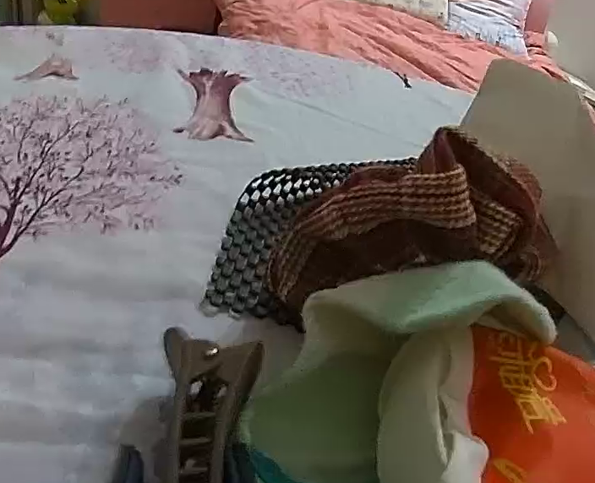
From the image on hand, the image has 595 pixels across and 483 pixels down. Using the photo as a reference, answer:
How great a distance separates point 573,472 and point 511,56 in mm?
2186

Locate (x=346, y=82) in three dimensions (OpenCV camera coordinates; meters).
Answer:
(0.040, -0.119, 0.377)

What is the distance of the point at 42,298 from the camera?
15.5 cm

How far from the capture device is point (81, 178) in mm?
210

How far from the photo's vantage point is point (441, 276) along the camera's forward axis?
0.419ft

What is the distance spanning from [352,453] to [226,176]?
155 millimetres

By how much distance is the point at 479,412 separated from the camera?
4.29 inches

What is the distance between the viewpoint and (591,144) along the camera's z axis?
0.566 feet

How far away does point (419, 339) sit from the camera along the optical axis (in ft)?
0.39

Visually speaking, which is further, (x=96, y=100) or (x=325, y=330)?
(x=96, y=100)

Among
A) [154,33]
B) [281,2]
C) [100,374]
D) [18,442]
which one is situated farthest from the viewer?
[281,2]

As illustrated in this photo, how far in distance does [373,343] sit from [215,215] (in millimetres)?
110

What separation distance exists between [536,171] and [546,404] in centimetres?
10.1

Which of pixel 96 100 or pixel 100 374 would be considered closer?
pixel 100 374

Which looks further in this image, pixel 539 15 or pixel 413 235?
pixel 539 15

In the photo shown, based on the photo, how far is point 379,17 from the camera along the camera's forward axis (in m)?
1.76

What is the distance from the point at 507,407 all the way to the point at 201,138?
0.20m

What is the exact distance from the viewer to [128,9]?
5.757ft

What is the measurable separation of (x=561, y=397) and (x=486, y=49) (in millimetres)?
2092

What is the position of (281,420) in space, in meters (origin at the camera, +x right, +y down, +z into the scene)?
(-0.003, 0.040, 0.113)

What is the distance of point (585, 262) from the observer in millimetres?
173

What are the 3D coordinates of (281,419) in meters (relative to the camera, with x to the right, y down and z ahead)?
(-0.003, 0.040, 0.113)

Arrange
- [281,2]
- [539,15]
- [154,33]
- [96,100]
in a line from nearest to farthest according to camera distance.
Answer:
1. [96,100]
2. [154,33]
3. [281,2]
4. [539,15]
